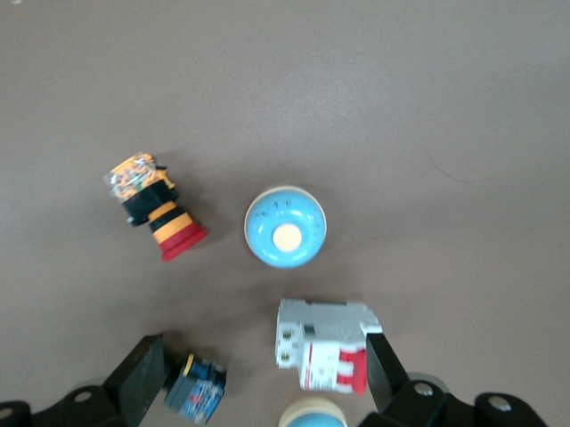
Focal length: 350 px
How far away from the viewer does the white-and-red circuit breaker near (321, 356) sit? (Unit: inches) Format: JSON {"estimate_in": 9.1}
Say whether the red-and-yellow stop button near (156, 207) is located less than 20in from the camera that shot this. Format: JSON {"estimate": true}
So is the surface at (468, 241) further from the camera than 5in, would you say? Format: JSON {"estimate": true}
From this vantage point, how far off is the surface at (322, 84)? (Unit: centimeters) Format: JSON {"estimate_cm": 26.1}
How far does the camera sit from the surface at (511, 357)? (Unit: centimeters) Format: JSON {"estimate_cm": 31.0}
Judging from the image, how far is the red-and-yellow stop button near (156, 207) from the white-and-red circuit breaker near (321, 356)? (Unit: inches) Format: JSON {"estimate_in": 6.1}
